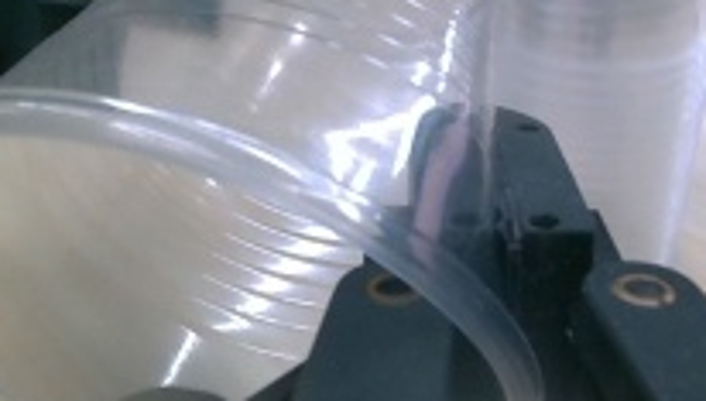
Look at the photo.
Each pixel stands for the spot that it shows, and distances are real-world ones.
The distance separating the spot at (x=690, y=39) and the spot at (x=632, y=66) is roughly 2 centimeters.
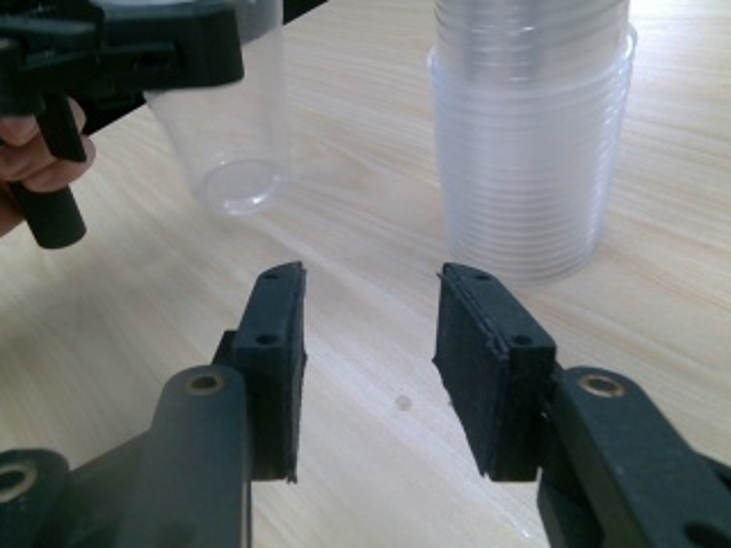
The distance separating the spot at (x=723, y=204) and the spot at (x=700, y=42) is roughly 17 centimeters.
